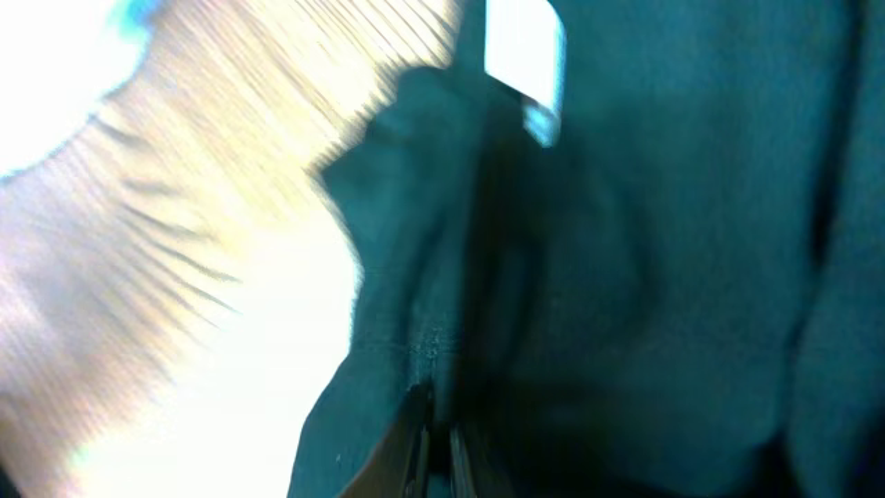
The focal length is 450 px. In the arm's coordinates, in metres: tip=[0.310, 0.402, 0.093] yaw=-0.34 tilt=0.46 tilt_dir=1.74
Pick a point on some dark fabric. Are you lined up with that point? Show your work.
Dark fabric: pixel (625, 282)
Going straight down, the gripper lands at: (490, 330)
Gap right in the picture ≈ 0.051 m
Gap up in the picture ≈ 0.019 m
Picture right, in the arm's axes = (cos(yaw), sin(yaw)) = (cos(-0.34), sin(-0.34)) = (0.943, -0.333)
Picture up, in the arm's axes = (-sin(yaw), cos(yaw)) = (0.333, 0.943)
Move = gap right * picture right + gap up * picture up = 0.051 * (0.943, -0.333) + 0.019 * (0.333, 0.943) = (0.054, 0.001) m
Goal = tip + move = (0.310, 0.402) + (0.054, 0.001) = (0.364, 0.403) m
Length of the move = sqrt(0.054^2 + 0.001^2) = 0.054 m
Lined up (within 0.02 m)? 0.054 >= 0.02, so no
